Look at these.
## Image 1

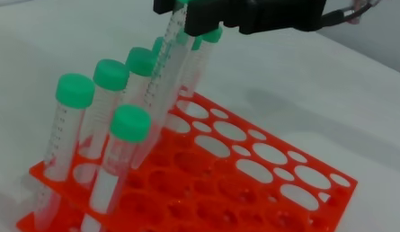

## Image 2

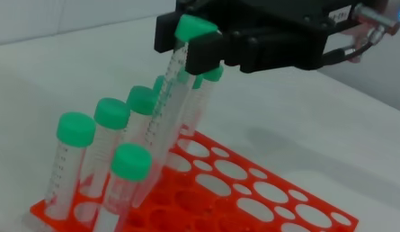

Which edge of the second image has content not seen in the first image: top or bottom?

top

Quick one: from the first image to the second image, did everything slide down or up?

down

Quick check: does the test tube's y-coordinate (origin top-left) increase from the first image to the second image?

yes

